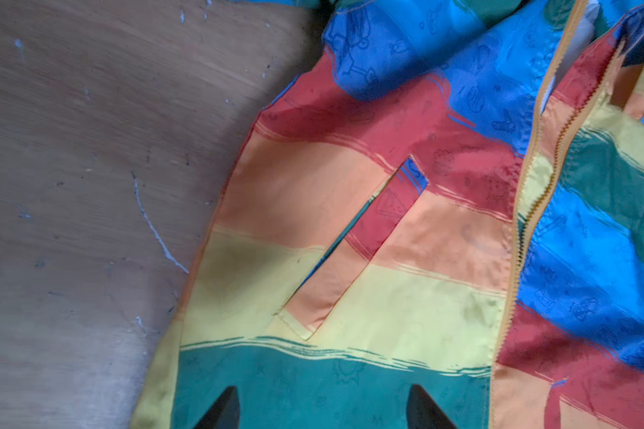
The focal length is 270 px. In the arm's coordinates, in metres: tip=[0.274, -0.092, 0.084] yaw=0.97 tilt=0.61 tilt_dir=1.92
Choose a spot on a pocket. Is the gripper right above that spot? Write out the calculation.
Pocket: at (353, 251)
Going straight down, the gripper lands at: (266, 334)
Gap right in the picture ≈ 0.057 m
Gap up in the picture ≈ 0.045 m
Picture right, in the arm's axes = (cos(yaw), sin(yaw)) = (cos(0.97), sin(0.97)) = (0.565, 0.825)
Picture up, in the arm's axes = (-sin(yaw), cos(yaw)) = (-0.825, 0.565)
Move = gap right * picture right + gap up * picture up = 0.057 * (0.565, 0.825) + 0.045 * (-0.825, 0.565) = (-0.005, 0.072) m
Goal = tip + move = (0.274, -0.092) + (-0.005, 0.072) = (0.269, -0.020) m
Distance to move = sqrt((-0.005)^2 + 0.072^2) = 0.072 m
Lined up (within 0.02 m)? 0.072 >= 0.02, so no
